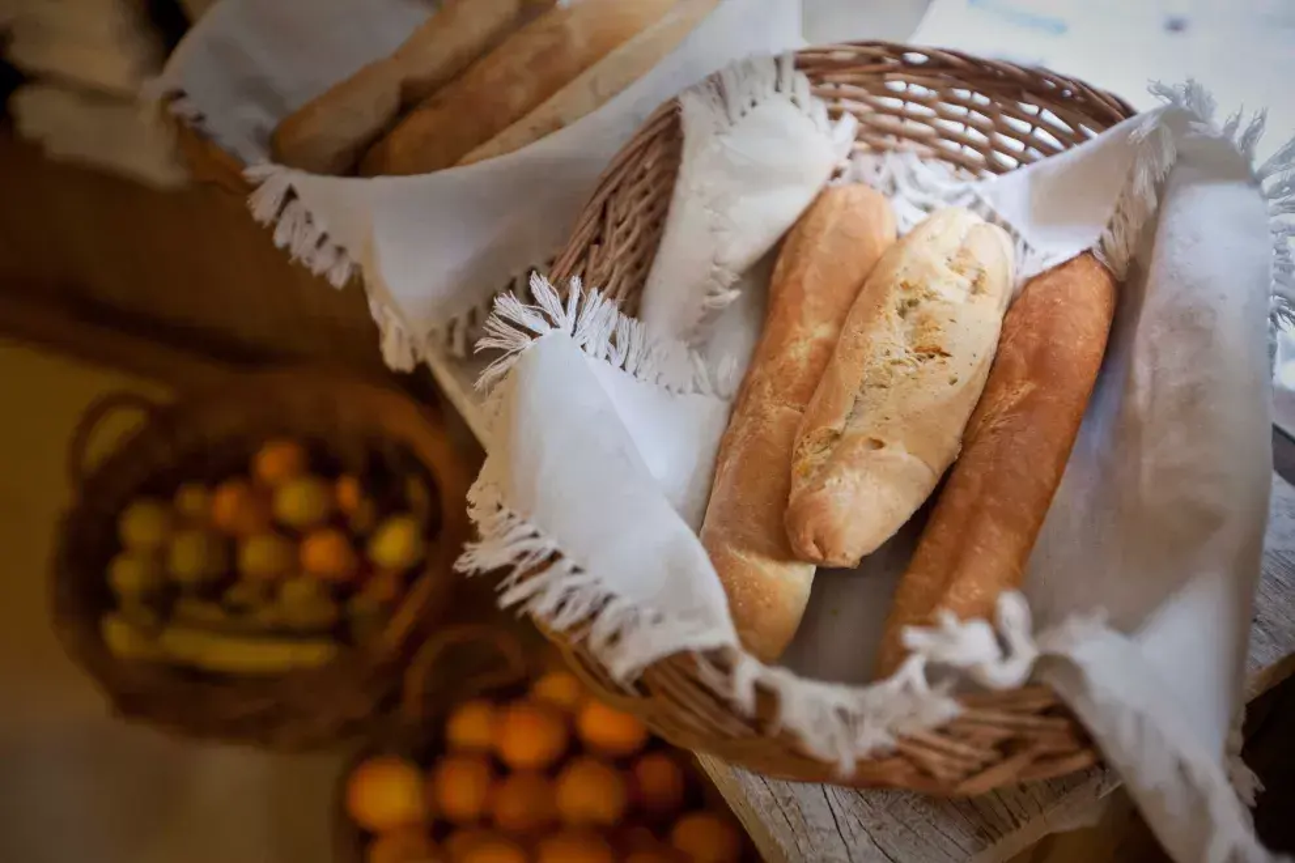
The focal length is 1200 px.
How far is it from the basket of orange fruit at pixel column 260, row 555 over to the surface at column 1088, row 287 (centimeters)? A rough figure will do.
Around 70 cm, point to point.
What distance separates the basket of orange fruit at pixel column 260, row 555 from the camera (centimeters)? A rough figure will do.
103 cm from the camera.
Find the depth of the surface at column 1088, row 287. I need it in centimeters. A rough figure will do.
Depth: 72 cm.
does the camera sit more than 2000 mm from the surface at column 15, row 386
No
